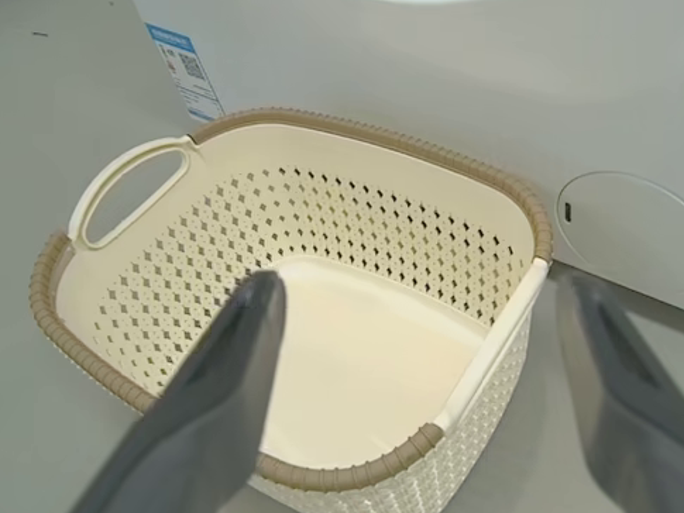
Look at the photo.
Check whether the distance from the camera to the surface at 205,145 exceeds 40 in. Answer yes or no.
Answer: no
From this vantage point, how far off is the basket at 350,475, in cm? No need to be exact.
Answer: roughly 35 cm
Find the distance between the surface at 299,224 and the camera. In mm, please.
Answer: roughly 584 mm
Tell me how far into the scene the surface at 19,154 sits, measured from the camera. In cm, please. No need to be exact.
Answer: roughly 84 cm
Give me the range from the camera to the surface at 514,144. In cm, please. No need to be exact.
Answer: roughly 48 cm
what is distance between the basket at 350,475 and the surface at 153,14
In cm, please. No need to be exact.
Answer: roughly 46 cm
